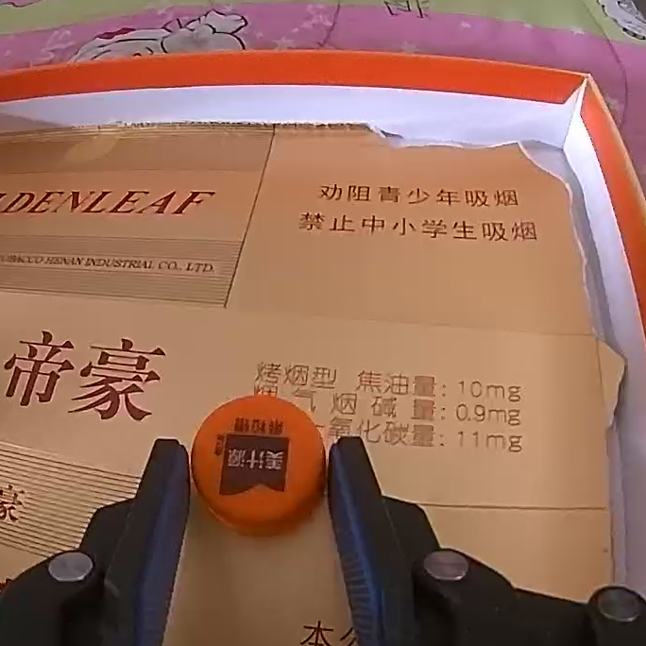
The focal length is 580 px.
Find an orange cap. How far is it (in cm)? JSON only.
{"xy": [256, 453], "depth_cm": 12.0}
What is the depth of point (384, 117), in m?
0.193
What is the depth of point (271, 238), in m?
0.173
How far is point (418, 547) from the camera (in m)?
0.082
